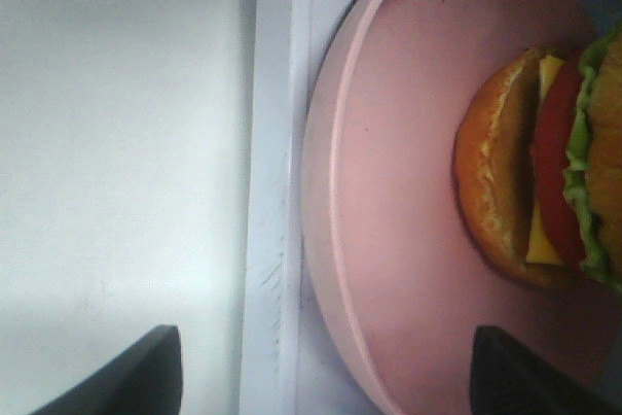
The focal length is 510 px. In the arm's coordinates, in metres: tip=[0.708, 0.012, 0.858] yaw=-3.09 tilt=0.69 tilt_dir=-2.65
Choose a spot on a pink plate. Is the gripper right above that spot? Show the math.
Pink plate: pixel (411, 205)
Going straight down, the gripper lands at: (163, 285)
Gap right in the image ≈ 0.086 m
Gap up in the image ≈ 0.032 m
Image right, in the arm's axes = (cos(yaw), sin(yaw)) = (cos(-3.09), sin(-3.09)) = (-0.999, -0.052)
Image up, in the arm's axes = (-sin(yaw), cos(yaw)) = (0.052, -0.999)
Move = gap right × image right + gap up × image up = 0.086 × (-0.999, -0.052) + 0.032 × (0.052, -0.999) = (-0.084, -0.036) m
Goal = tip + move = (0.708, 0.012) + (-0.084, -0.036) = (0.624, -0.024) m
Length of the move = √((-0.084)² + (-0.036)²) = 0.091 m
Lined up (within 0.02 m)? 0.091 ≥ 0.02, so no
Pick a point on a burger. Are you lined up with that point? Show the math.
Burger: pixel (560, 176)
Going straight down, the gripper lands at: (163, 285)
Gap right in the image ≈ 0.117 m
Gap up in the image ≈ 0.044 m
Image right, in the arm's axes = (cos(yaw), sin(yaw)) = (cos(-3.09), sin(-3.09)) = (-0.999, -0.052)
Image up, in the arm's axes = (-sin(yaw), cos(yaw)) = (0.052, -0.999)
Move = gap right × image right + gap up × image up = 0.117 × (-0.999, -0.052) + 0.044 × (0.052, -0.999) = (-0.115, -0.050) m
Goal = tip + move = (0.708, 0.012) + (-0.115, -0.050) = (0.593, -0.038) m
Length of the move = √((-0.115)² + (-0.050)²) = 0.125 m
Lined up (within 0.02 m)? 0.125 ≥ 0.02, so no
